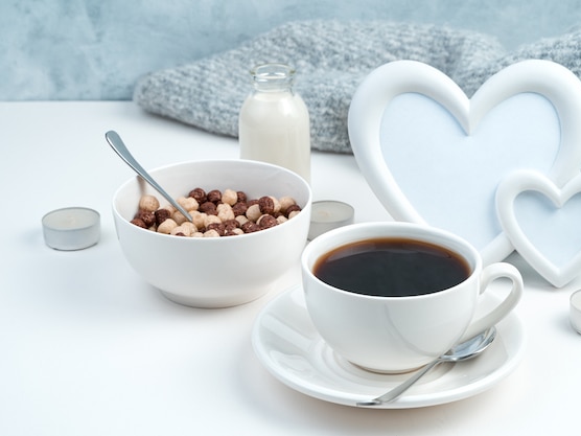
In terms of distance to the camera, which is greater: the white saucer or the glass milk bottle? Answer: The glass milk bottle.
Report the depth value at the point at 273,14. Roughly is fine. Answer: 1.32 meters.
How much distance lies between the white coffee cup at pixel 401,316 and the glass milk bottle at pixel 275,121, point to point? Roughly is fine. Answer: 0.29 meters.
Depth comparison between the white plastic frame stand and the white coffee cup: which is farther? Answer: The white plastic frame stand.
How far does the white saucer at pixel 358,385 sit from the white plastic frame stand at pixel 475,150? Roughly is fine. Answer: 0.21 meters.
